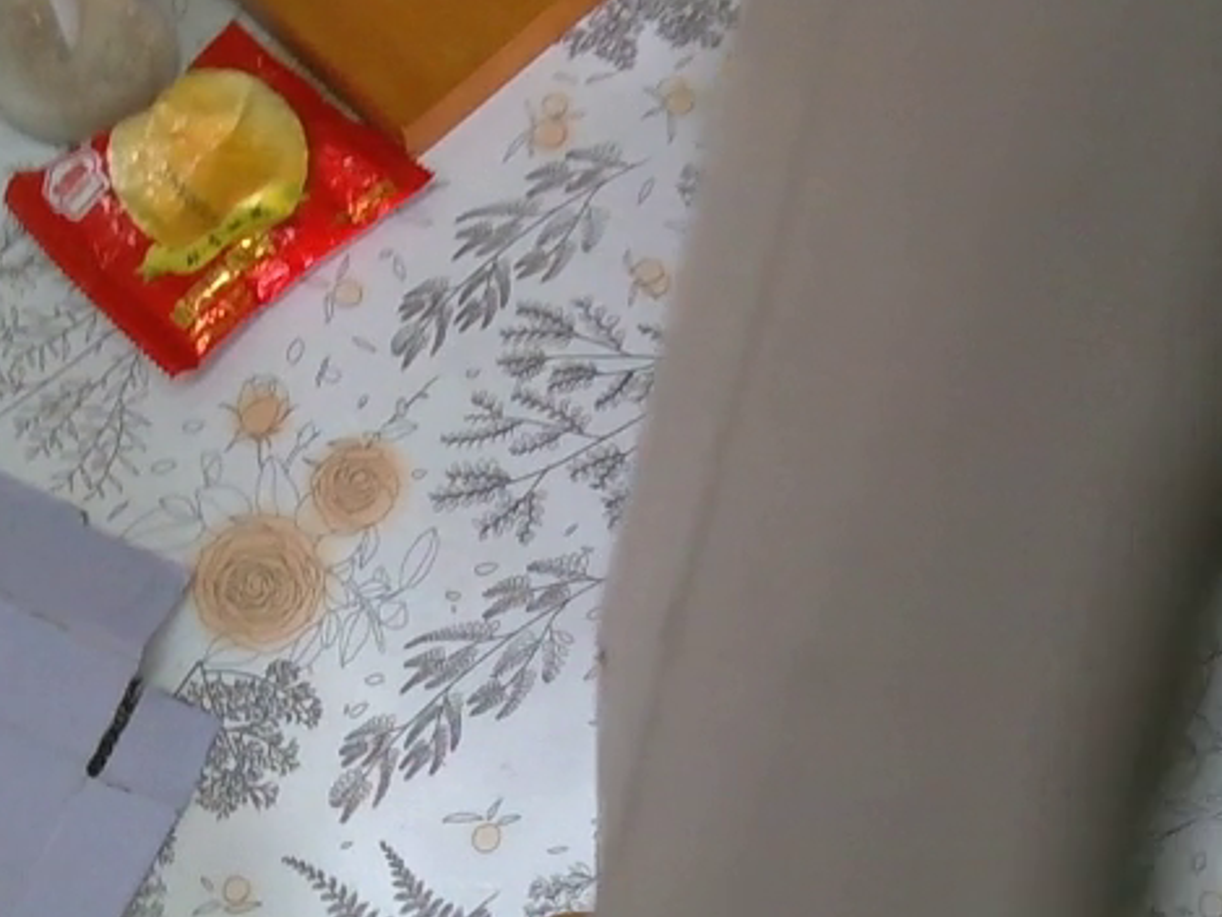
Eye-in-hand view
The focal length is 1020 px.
> More than 1.2 in wide: is that true of the red snack bag? Yes or no?
Yes
> How far does the red snack bag extend at its longest (inches)?
Somewhere around 3.8 in.
> Give the depth of the red snack bag relative to the camera. I need it in inches.
Looks like 12.4 in.
